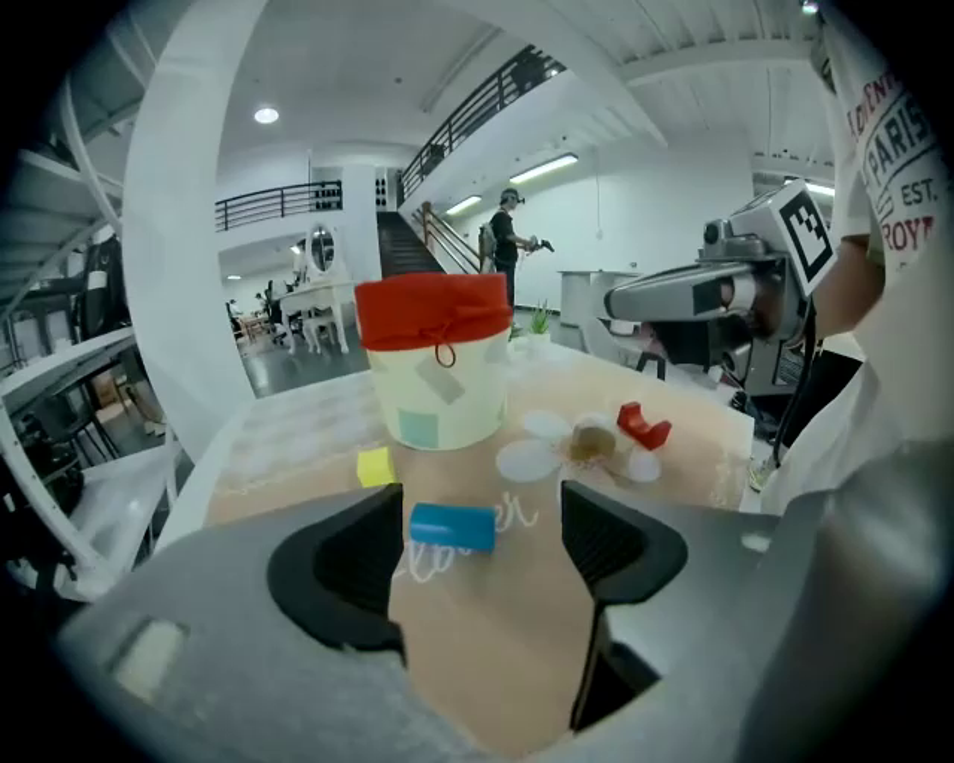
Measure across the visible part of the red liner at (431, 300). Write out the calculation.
Actual size ≈ 6.3 cm
Edge pixels: (430, 272), (435, 347)
Size in the image = √((435 − 430)² + (347 − 272)²) = 75 px
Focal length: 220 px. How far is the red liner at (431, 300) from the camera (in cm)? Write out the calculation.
Distance = focal length × actual size ÷ size in the image = 220 × 6.3 ÷ 75 = 18.5 cm
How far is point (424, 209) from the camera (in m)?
3.960
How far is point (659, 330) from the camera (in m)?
0.148
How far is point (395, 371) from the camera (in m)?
0.214
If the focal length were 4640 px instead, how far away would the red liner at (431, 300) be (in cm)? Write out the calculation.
Distance = focal length × actual size ÷ size in the image = 4640 × 6.3 ÷ 75 = 389.8 cm
